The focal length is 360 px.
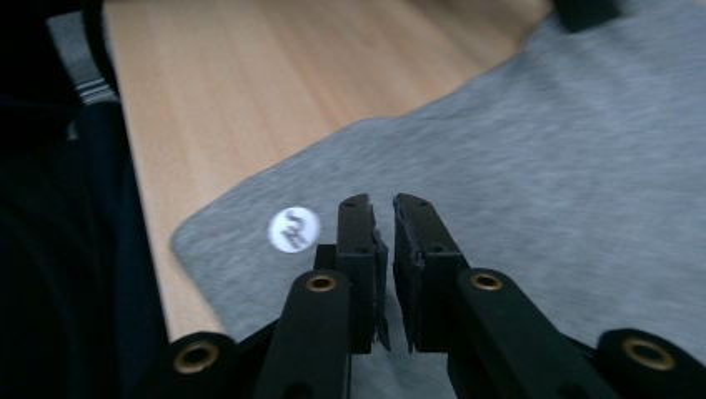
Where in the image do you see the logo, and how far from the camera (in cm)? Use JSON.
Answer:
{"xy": [293, 228], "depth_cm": 13.5}

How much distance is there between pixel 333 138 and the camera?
0.155 meters

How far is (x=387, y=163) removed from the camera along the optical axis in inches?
5.75

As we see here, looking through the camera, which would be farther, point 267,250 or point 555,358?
point 267,250

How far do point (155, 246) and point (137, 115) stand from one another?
0.233 feet

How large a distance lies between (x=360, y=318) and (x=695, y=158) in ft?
0.494

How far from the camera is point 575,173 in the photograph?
136 millimetres

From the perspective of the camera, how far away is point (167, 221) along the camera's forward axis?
138 millimetres

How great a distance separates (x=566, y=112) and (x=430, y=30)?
79 mm

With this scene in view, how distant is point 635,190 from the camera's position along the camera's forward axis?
13.2 cm

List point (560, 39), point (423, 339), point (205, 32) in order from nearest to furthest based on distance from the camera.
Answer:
point (423, 339)
point (560, 39)
point (205, 32)

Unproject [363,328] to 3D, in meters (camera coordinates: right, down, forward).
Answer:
(0.002, 0.026, 0.072)

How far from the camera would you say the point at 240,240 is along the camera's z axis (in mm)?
134

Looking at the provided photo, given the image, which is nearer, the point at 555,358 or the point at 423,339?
the point at 555,358

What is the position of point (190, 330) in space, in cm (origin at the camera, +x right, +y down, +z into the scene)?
(-5.3, 4.3, 11.8)

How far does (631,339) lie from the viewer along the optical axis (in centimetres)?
5.3

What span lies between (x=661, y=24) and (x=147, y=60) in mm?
259

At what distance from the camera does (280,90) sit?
17.0 centimetres
